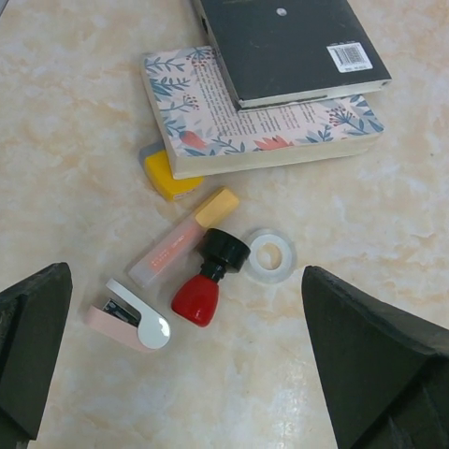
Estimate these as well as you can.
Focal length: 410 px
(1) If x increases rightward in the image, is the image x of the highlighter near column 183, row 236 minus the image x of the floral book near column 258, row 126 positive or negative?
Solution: negative
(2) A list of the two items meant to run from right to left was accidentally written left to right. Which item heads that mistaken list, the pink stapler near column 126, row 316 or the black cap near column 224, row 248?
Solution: the pink stapler
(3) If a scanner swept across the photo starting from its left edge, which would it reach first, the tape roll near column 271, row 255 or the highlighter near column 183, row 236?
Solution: the highlighter
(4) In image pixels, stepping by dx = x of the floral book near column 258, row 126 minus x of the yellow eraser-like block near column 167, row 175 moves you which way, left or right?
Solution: right
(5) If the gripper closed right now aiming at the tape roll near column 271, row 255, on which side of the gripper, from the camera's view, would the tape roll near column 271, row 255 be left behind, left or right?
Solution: right
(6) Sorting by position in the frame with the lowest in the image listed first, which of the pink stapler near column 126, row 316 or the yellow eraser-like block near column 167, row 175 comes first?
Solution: the pink stapler
